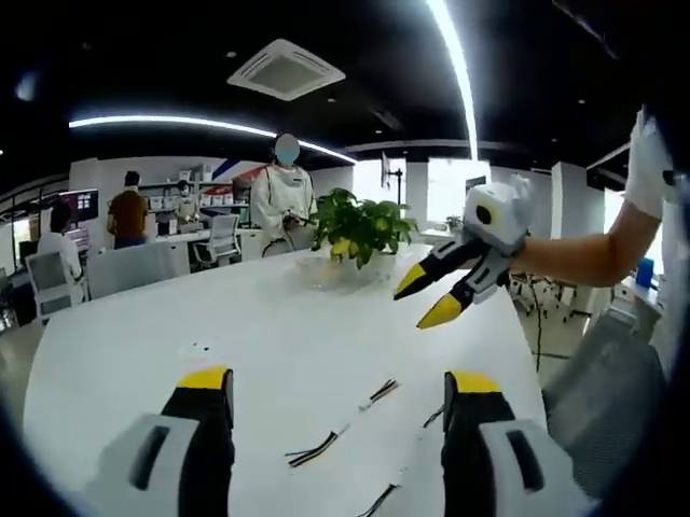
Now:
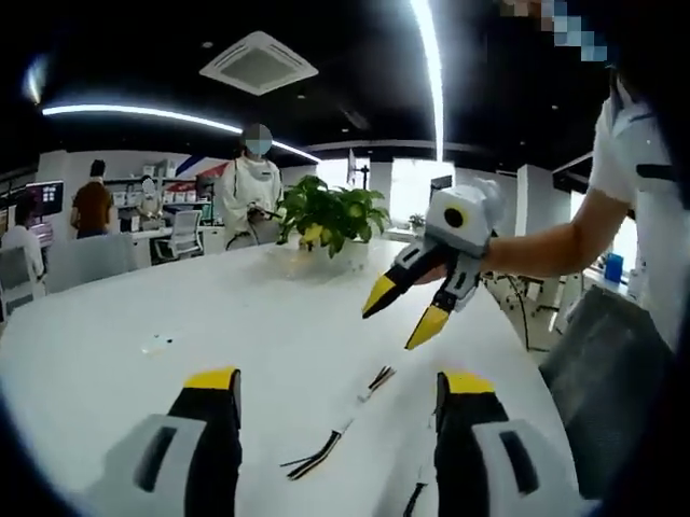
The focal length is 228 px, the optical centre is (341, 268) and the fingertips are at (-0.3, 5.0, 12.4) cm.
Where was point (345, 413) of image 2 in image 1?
[345, 418]
